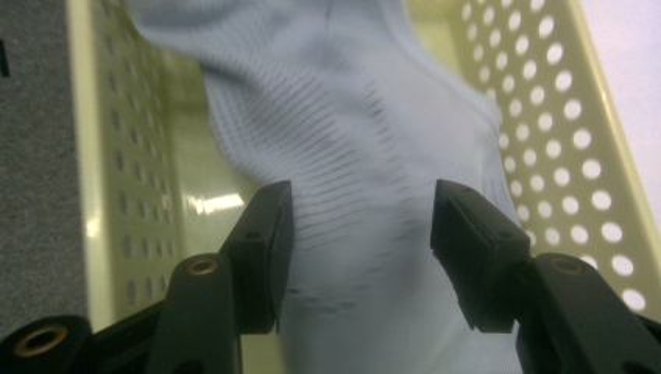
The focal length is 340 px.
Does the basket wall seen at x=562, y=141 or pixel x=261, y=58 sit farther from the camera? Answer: Looks like the basket wall seen at x=562, y=141.
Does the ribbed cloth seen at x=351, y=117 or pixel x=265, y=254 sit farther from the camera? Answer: Looks like the ribbed cloth seen at x=351, y=117.
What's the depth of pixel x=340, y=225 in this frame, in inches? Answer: 5.2 in.
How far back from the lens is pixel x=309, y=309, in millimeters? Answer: 153 mm from the camera.
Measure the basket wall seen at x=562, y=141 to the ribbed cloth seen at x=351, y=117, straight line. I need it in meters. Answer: Straight line: 0.115 m.
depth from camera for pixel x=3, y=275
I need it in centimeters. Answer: I'd estimate 71.3 cm.
